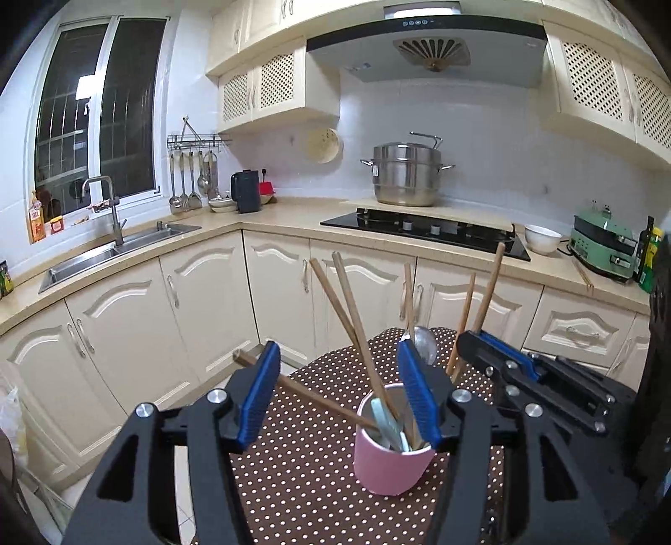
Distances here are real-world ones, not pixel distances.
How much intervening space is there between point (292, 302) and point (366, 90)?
1183 millimetres

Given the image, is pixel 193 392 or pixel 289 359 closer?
pixel 193 392

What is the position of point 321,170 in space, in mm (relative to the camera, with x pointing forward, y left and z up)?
(1456, 95, 658)

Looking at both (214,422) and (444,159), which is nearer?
(214,422)

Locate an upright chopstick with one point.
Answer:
(489, 289)

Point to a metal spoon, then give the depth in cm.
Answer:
(426, 344), 22.7 cm

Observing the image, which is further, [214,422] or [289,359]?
[289,359]

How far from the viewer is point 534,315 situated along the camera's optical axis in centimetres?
59.8

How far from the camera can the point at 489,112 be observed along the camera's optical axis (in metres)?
0.854

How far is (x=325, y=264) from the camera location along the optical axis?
0.953m

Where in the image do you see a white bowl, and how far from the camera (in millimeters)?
[542,239], 651 millimeters

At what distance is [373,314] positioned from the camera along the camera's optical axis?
914mm

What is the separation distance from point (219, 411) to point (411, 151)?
0.970m

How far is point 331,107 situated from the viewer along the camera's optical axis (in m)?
1.168

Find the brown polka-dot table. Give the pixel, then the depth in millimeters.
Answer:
(302,482), 219 millimeters

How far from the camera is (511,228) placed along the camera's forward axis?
2.169 ft

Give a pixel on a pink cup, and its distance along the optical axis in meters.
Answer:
(390,470), 0.173 meters

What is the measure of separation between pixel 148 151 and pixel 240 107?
627 millimetres

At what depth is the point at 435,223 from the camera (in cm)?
83.1

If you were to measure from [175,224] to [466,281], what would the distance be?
137.1cm

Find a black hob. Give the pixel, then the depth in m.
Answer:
(424, 231), 0.842 m

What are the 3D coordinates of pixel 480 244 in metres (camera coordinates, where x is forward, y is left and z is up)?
(0.761, -0.479, 0.120)

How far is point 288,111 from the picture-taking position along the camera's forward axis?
1.093m
